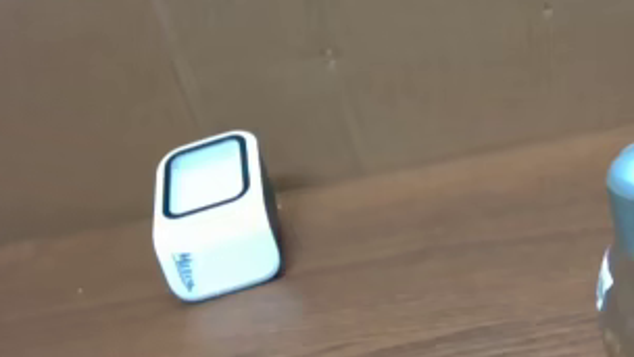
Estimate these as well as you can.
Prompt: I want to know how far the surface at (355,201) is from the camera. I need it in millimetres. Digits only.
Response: 606

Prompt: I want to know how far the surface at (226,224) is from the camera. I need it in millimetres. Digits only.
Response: 508

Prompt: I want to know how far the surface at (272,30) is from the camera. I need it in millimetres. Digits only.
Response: 615

